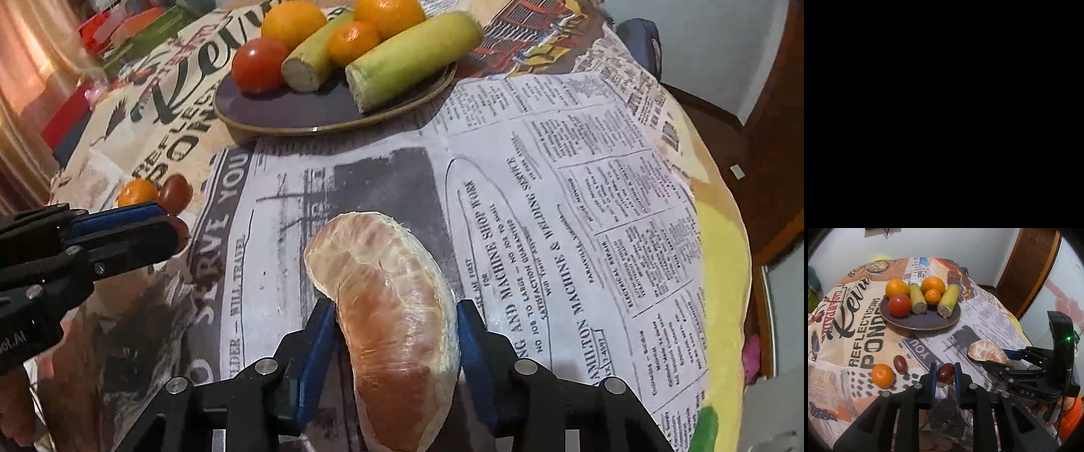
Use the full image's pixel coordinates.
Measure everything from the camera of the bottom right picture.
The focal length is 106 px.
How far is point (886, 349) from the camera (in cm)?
16.2
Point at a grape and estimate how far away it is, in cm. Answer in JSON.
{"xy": [945, 372], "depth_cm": 11.4}
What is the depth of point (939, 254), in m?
1.03
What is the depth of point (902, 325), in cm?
17.5
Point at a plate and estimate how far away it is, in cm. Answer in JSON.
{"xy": [920, 322], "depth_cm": 21.0}
